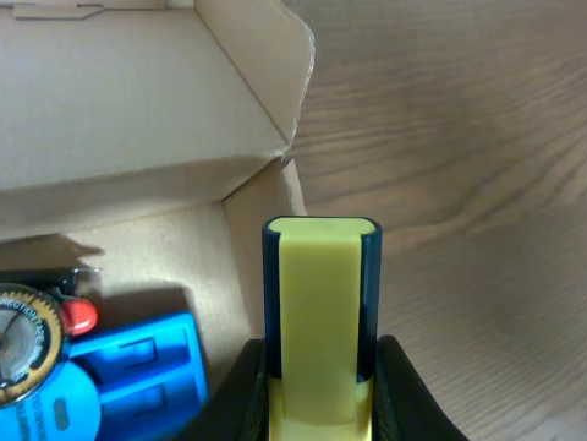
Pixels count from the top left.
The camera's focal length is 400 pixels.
how far away is the point at column 542, row 256 from the camera in this shot
Options: 204 mm | 323 mm
323 mm
hey which is further back, the point at column 262, row 350 or the point at column 438, row 224
Options: the point at column 262, row 350 | the point at column 438, row 224
the point at column 438, row 224
How far off is the point at column 549, row 17 from whoever took this picture?
Options: 573 mm | 931 mm | 353 mm
353 mm
How far away from the viewer does the point at column 223, row 370 sit?
Options: 319 mm | 218 mm
218 mm
Give me the range from the camera to the point at column 574, row 418.
Options: 322 mm | 544 mm
322 mm
